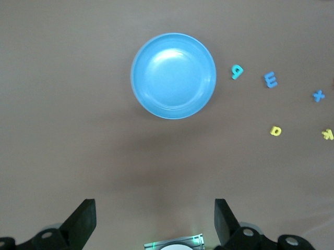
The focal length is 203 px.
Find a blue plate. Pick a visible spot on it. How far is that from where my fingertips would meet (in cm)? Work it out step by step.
Where the fingertips would meet: pixel (155, 203), depth: about 16.4 cm
Blue plate: pixel (173, 76), depth: about 48.5 cm
Ahead = object depth - fingertip depth = 48.5 - 16.4 = 32.1 cm
Right of the fingertips: about 2.3 cm
Down from the fingertips: about -18.5 cm
Total distance = sqrt(ahead^2 + right^2 + down^2) = sqrt(32.1^2 + 2.3^2 + (-18.5)^2) = 37.1 cm
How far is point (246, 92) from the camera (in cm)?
51.3
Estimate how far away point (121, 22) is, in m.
0.451
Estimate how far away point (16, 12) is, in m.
0.435
